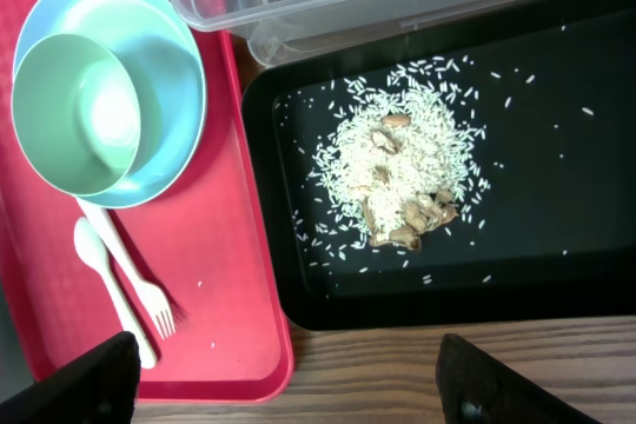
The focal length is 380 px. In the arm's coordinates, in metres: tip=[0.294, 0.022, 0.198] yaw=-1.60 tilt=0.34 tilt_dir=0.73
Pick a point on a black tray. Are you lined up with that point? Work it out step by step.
Black tray: pixel (577, 204)
Going straight down, the gripper lands at: (352, 209)
Error right in the picture ≈ 0.148 m
Error up in the picture ≈ 0.010 m
Picture right, in the arm's axes = (cos(yaw), sin(yaw)) = (cos(-1.60), sin(-1.60)) = (-0.029, -1.000)
Picture up, in the arm's axes = (-sin(yaw), cos(yaw)) = (1.000, -0.029)
Move = error right * picture right + error up * picture up = 0.148 * (-0.029, -1.000) + 0.010 * (1.000, -0.029) = (0.006, -0.148) m
Target = tip + move = (0.294, 0.022) + (0.006, -0.148) = (0.300, -0.126) m
Length of the move = sqrt(0.006^2 + (-0.148)^2) = 0.148 m
Lined up (within 0.02 m)? 0.148 >= 0.02, so no
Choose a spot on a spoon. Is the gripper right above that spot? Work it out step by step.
Spoon: pixel (91, 247)
Going straight down, the gripper lands at: (352, 209)
Error right in the picture ≈ -0.243 m
Error up in the picture ≈ -0.049 m
Picture right, in the arm's axes = (cos(yaw), sin(yaw)) = (cos(-1.60), sin(-1.60)) = (-0.029, -1.000)
Picture up, in the arm's axes = (-sin(yaw), cos(yaw)) = (1.000, -0.029)
Move = error right * picture right + error up * picture up = -0.243 * (-0.029, -1.000) + (-0.049) * (1.000, -0.029) = (-0.042, 0.244) m
Target = tip + move = (0.294, 0.022) + (-0.042, 0.244) = (0.252, 0.266) m
Length of the move = sqrt((-0.042)^2 + 0.244^2) = 0.248 m
Lined up (within 0.02 m)? 0.248 >= 0.02, so no
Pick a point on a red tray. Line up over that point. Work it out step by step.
Red tray: pixel (192, 234)
Going straight down, the gripper lands at: (352, 209)
Error right in the picture ≈ -0.137 m
Error up in the picture ≈ -0.030 m
Picture right, in the arm's axes = (cos(yaw), sin(yaw)) = (cos(-1.60), sin(-1.60)) = (-0.029, -1.000)
Picture up, in the arm's axes = (-sin(yaw), cos(yaw)) = (1.000, -0.029)
Move = error right * picture right + error up * picture up = -0.137 * (-0.029, -1.000) + (-0.030) * (1.000, -0.029) = (-0.026, 0.138) m
Target = tip + move = (0.294, 0.022) + (-0.026, 0.138) = (0.268, 0.160) m
Length of the move = sqrt((-0.026)^2 + 0.138^2) = 0.140 m
Lined up to begin with (within 0.02 m)? 0.140 >= 0.02, so no
